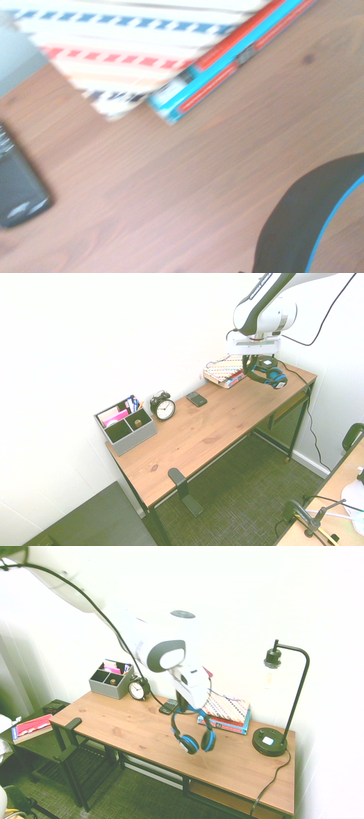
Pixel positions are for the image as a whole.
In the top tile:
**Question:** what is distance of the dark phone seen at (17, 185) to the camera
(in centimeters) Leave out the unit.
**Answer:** 30

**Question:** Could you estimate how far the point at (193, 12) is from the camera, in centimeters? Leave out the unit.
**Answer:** 24

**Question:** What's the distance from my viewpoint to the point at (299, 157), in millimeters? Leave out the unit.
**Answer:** 288

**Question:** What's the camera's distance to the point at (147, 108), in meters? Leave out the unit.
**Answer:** 0.31

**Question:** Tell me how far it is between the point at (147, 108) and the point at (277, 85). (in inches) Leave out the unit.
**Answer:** 5

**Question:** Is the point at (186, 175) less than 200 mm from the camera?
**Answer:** Nope

